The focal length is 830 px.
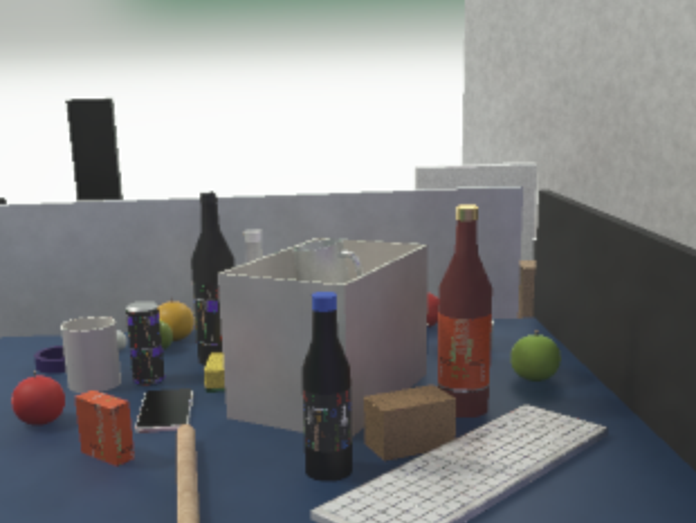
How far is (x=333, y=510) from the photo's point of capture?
0.904 meters

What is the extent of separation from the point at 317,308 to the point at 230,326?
0.792 feet

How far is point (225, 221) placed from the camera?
1.841 meters

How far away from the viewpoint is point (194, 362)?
147.6 centimetres

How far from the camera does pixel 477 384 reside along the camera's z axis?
119.7 cm

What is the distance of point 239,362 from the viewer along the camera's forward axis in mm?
1186

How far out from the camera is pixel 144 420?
1189 mm

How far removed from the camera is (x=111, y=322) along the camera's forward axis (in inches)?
54.30

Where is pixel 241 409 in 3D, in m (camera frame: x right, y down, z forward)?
(-0.157, 0.217, 1.201)

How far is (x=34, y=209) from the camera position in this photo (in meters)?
1.808

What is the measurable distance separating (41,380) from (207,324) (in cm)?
32.6

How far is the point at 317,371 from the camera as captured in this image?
984mm

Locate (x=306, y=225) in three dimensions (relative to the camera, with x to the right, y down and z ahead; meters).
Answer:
(-0.094, -0.078, 1.855)

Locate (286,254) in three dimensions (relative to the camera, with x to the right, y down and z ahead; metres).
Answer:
(-0.100, -0.010, 1.334)

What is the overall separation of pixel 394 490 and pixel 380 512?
0.051 meters
